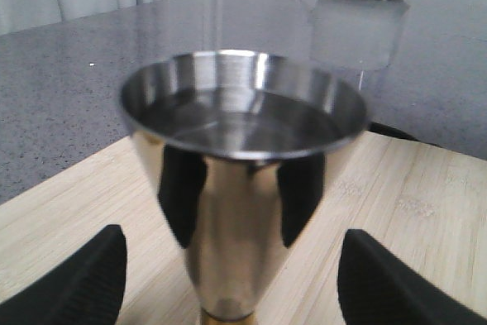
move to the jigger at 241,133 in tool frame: right by 2 mm, up by 39 mm, back by 7 mm
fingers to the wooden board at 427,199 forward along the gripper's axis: 124 mm
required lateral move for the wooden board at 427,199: right
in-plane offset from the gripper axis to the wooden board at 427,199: right by 120 mm, down by 51 mm
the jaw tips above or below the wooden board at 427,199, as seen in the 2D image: below
